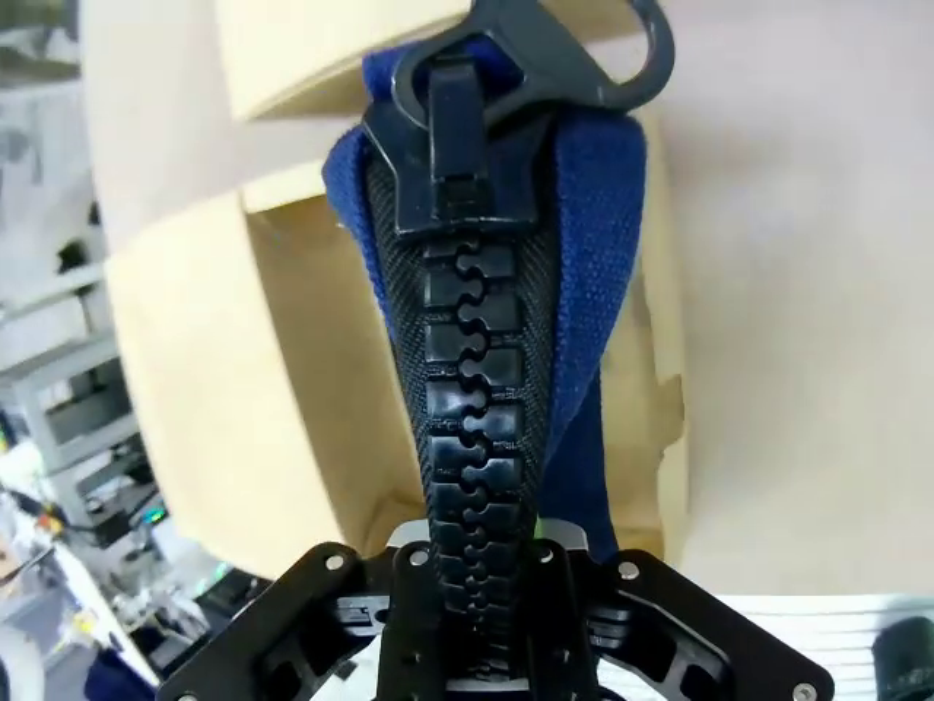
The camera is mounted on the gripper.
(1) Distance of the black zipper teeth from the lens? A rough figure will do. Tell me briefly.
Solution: Close to 0.08 metres.
